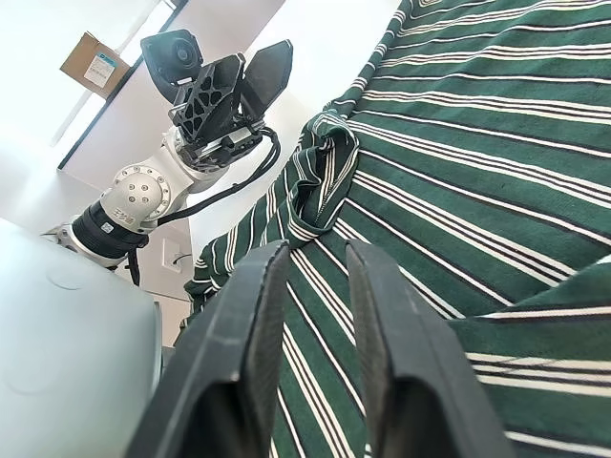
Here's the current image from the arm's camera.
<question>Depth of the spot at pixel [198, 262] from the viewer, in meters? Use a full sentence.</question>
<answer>Along the camera's viewing axis, the spot at pixel [198, 262] is 0.292 meters out.</answer>
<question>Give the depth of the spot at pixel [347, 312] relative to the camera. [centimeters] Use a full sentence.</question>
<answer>In camera coordinates, the spot at pixel [347, 312] has a depth of 16.9 centimeters.</answer>
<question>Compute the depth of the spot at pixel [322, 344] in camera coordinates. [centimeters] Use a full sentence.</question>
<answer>The depth of the spot at pixel [322, 344] is 17.0 centimeters.</answer>
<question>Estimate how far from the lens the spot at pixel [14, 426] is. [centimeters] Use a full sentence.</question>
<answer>In this image, the depth of the spot at pixel [14, 426] is roughly 11.9 centimeters.</answer>
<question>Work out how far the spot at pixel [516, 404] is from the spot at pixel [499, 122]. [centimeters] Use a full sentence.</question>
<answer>A string stretched from the spot at pixel [516, 404] to the spot at pixel [499, 122] would measure 14.1 centimeters.</answer>
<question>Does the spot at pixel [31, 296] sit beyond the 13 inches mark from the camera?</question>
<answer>No</answer>
